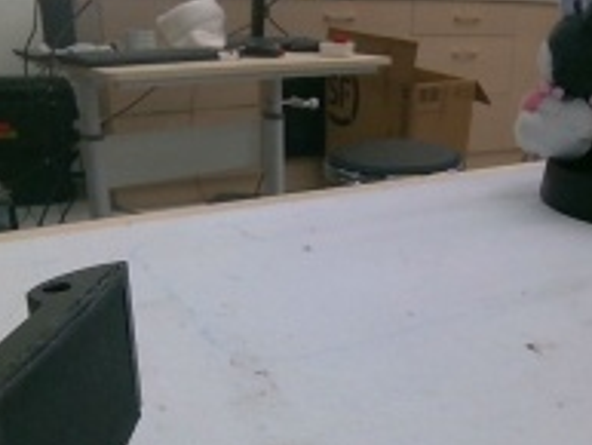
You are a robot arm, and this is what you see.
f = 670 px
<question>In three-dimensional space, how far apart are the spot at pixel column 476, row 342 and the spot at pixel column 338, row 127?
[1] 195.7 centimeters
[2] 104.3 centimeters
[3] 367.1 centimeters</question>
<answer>1</answer>
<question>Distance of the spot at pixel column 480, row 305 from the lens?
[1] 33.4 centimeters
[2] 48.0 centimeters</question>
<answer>1</answer>
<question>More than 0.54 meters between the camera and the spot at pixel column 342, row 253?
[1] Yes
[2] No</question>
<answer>2</answer>
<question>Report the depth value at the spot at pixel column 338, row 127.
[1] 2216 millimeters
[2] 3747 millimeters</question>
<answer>1</answer>
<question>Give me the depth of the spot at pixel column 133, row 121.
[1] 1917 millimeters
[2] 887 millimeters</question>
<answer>1</answer>
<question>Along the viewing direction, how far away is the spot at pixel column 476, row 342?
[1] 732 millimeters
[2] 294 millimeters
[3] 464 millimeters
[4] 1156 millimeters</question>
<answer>2</answer>
